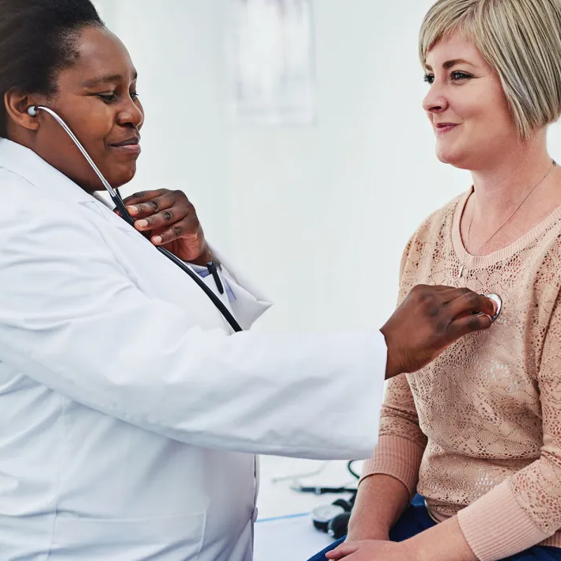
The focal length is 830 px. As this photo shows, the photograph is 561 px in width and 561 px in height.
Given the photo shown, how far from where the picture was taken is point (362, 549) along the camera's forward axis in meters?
1.27

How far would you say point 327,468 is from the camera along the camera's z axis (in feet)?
9.25

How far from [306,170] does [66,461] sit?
6.77ft

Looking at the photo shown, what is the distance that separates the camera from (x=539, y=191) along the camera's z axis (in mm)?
1314

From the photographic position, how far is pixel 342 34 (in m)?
2.84

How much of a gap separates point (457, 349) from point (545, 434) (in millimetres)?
199

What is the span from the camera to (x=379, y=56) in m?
2.71

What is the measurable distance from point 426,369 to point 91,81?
0.71m

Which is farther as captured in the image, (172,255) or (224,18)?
(224,18)

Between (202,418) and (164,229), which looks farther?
(164,229)

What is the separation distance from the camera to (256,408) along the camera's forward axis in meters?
1.11

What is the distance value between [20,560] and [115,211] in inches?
22.1

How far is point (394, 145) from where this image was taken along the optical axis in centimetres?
270

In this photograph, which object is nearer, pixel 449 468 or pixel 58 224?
pixel 58 224

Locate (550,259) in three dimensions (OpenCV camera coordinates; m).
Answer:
(0.40, -0.03, 1.22)

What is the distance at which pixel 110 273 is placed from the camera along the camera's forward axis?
1.13 m

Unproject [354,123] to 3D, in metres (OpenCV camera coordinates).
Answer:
(0.25, -0.54, 2.86)

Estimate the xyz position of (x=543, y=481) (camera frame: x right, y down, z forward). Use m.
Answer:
(0.37, 0.29, 1.19)

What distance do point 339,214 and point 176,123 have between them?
31.6 inches

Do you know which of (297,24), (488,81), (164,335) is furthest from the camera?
(297,24)

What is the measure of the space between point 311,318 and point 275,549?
1381 millimetres

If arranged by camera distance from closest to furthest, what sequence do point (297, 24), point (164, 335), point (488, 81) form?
point (164, 335) < point (488, 81) < point (297, 24)

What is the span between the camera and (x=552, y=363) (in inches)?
47.1
